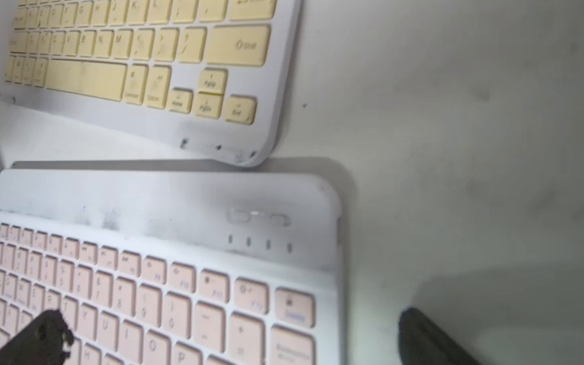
> Looking at this photo, is the spot at 433,229 or the spot at 150,162 farther from where the picture was taken? Format: JSON
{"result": "spot at 150,162"}
> How far off is the spot at 198,144 from whoever took this picture in inches? Format: JSON
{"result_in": 5.6}
> Could you tell me how far apart the spot at 431,224 and the spot at 150,162 really are in inches? Format: JSON
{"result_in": 4.7}
> From where this photo was taken, how far away is the spot at 431,224 in inches? Format: JSON
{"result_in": 4.3}
> ok so the spot at 476,342 and the spot at 28,203, which one is further away from the camera in this shot
Format: JSON
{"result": "spot at 28,203"}
> If I'm looking through this camera, how far away is the spot at 154,105 in inches? Format: JSON
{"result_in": 5.9}
> How far is the spot at 154,105 from the spot at 28,203 in inches? Format: JSON
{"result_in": 5.1}
